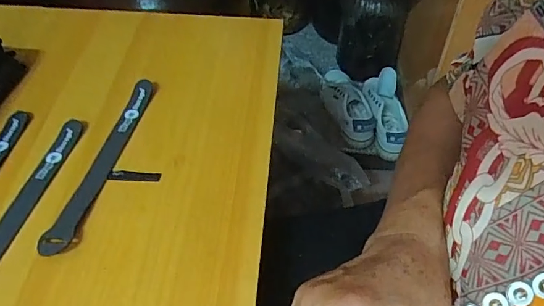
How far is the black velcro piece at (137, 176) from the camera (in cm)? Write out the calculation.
Edges: (109, 175), (161, 177)
Physical span ≈ 4.6 cm
Span in the image = sqrt((161 - 109)^2 + (177 - 175)^2) = 52 px
Focal length ≈ 420 px
Depth = focal length * physical span / span in the image = 420 * 4.6 / 52 = 37.2 cm
